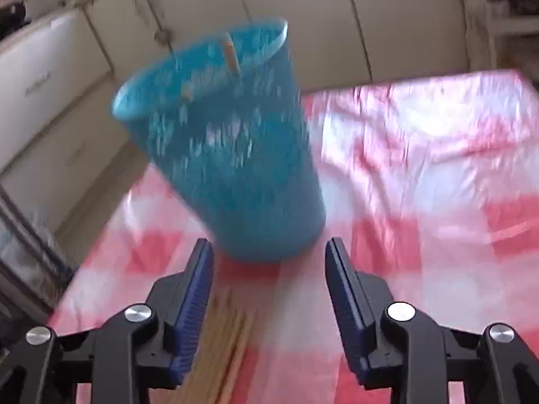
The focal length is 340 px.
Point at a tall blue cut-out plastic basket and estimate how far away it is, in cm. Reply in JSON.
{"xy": [225, 135], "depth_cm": 18.5}
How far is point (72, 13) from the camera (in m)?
1.175
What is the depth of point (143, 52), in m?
1.324
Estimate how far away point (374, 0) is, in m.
0.971
